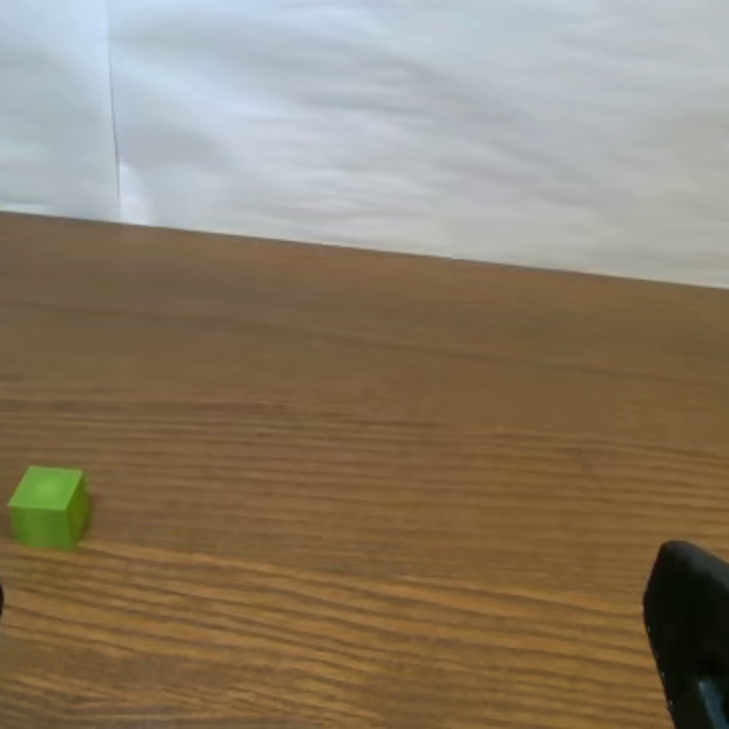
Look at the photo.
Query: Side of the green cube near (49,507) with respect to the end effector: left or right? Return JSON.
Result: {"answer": "left"}
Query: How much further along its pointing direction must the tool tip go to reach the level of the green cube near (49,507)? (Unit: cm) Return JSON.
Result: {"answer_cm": 15.8}
